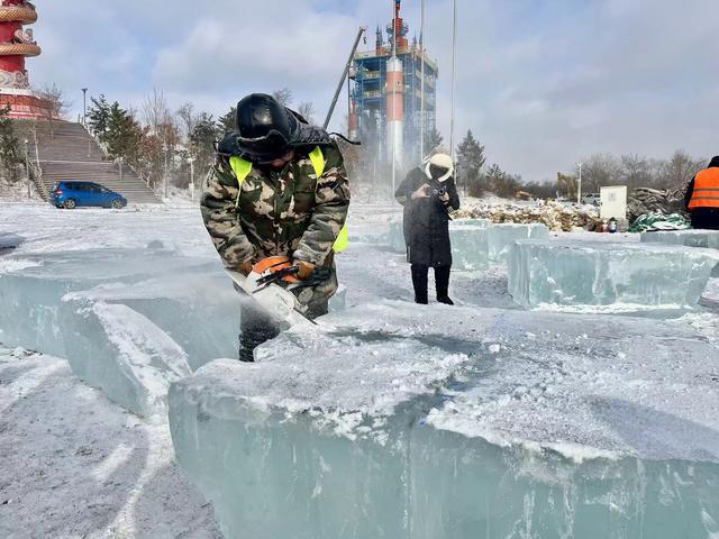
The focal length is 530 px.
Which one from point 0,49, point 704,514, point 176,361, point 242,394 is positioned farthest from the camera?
point 0,49

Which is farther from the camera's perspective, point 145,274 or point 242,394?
point 145,274

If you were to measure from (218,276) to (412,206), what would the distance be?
1839 millimetres

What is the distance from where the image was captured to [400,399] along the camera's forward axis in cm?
138

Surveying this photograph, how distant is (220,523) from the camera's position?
1568 millimetres

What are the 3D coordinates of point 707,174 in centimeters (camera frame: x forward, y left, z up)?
(572, -375, 102)

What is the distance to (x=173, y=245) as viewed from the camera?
7223 millimetres

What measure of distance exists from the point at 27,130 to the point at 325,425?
108 feet

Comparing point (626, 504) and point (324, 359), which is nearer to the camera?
point (626, 504)

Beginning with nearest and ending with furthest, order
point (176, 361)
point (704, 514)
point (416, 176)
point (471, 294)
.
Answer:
point (704, 514) → point (176, 361) → point (416, 176) → point (471, 294)

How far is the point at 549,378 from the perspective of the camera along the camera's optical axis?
1.50 metres

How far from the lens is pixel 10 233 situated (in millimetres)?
11047

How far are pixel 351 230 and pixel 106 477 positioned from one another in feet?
35.2

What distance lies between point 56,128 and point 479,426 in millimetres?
37527

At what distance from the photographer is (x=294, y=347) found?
1826mm

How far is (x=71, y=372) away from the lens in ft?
10.5

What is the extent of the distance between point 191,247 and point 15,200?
746 inches

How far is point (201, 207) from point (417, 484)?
1.66 meters

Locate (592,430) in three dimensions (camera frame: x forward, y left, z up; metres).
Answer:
(1.19, -0.52, -0.36)

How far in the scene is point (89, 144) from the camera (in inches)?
1273

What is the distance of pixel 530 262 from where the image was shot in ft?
15.5

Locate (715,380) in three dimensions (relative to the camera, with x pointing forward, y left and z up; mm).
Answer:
(1452, -973, -303)

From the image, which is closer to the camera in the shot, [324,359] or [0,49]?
[324,359]
